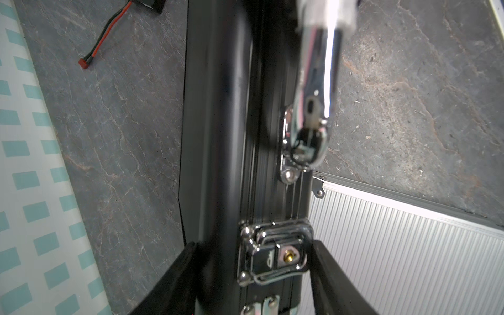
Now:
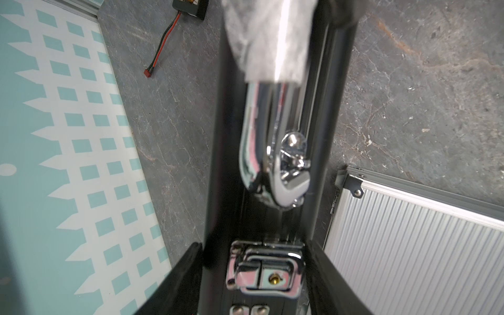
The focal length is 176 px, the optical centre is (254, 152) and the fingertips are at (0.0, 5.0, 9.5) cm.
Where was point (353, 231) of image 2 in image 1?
[316, 231]
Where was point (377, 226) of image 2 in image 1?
[337, 224]
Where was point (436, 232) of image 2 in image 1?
[382, 224]
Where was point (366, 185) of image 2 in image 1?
[326, 186]
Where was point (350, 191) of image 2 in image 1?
[313, 192]
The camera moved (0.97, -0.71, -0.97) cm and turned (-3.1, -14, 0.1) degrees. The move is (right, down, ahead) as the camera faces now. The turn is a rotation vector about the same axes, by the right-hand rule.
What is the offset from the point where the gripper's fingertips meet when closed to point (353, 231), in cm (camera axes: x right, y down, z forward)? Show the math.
Match in image 1: (316, 231)
Lens distortion: small
Without the rotation = (316, 231) rotated by (3.1, 14, -0.1) degrees = (368, 229)
Shift in x = 368 - 353 = 15 px
Pixels from centre = 368 - 254 = 114 px
Depth = (focal length * move right - pixels from centre * move ahead) / shift = (176 * 0.97 - 114 * (-0.97)) / 15 = (170.72 - (-110.58)) / 15 = 281.3 / 15 = 18.8 cm
Right of the camera ≈ 10.5 cm
Down from the camera ≈ 7.9 cm
Offset = (right, down, depth) - fingertips = (10.5, 7.9, 18.8) - (0.0, 5.0, 9.5) = (10.5, 2.9, 9.3) cm
Between the fingers? no
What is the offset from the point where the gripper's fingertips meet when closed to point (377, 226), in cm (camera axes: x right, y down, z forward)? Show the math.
Match in image 1: (337, 224)
Lens distortion: small
Without the rotation = (337, 224) rotated by (3.1, 14, -0.1) degrees = (395, 224)
Shift in x = 395 - 377 = 18 px
Pixels from centre = 395 - 254 = 141 px
Depth = (focal length * move right - pixels from centre * move ahead) / shift = (176 * 0.97 - 141 * (-0.97)) / 18 = (170.72 - (-136.77)) / 18 = 307.49 / 18 = 17.1 cm
Right of the camera ≈ 11.9 cm
Down from the camera ≈ 6.8 cm
Offset = (right, down, depth) - fingertips = (11.9, 6.8, 17.1) - (0.0, 5.0, 9.5) = (11.9, 1.8, 7.6) cm
Between the fingers? no
